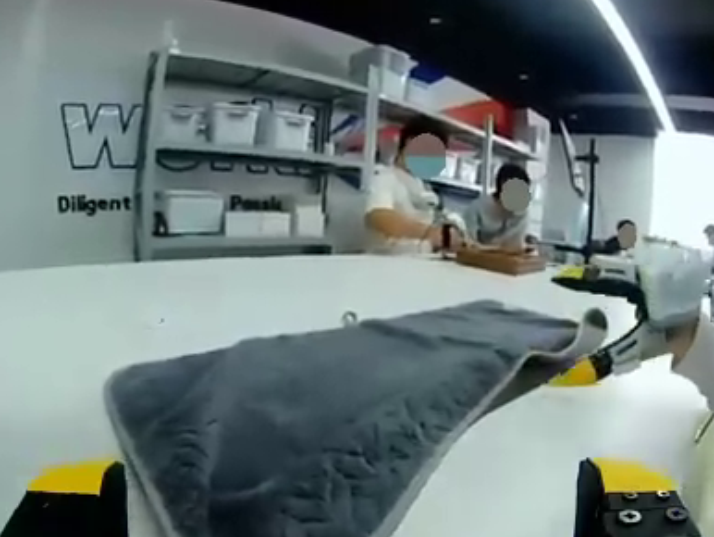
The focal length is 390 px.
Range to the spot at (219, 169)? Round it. It's about 274 centimetres away.
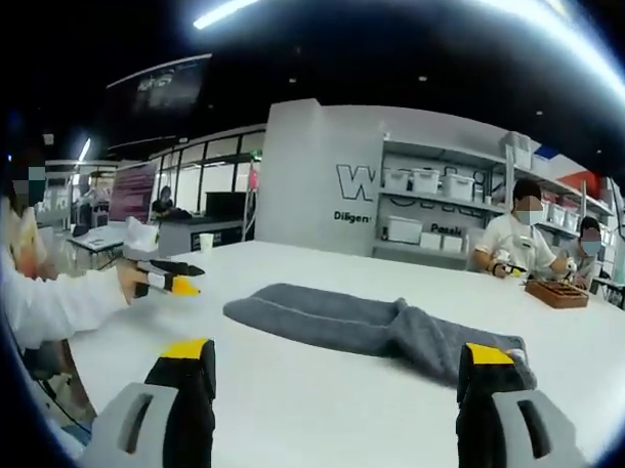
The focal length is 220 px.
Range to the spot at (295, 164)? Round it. It's about 294 centimetres away.
